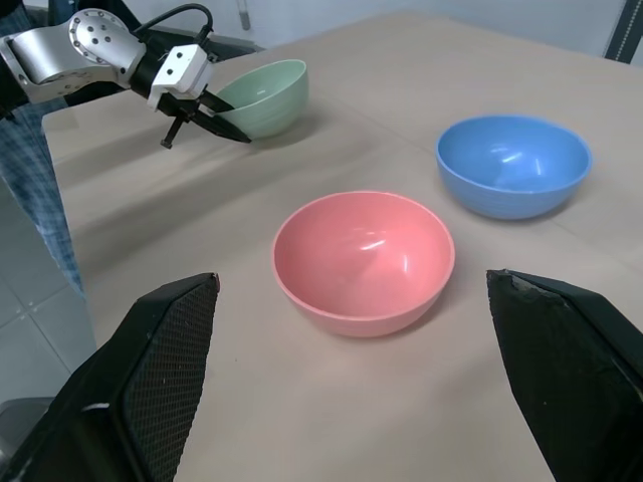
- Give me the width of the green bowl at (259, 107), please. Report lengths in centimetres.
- 11.2 centimeters
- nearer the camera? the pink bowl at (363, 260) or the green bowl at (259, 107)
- The pink bowl
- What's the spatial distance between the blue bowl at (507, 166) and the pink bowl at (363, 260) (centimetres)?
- 18.8 centimeters
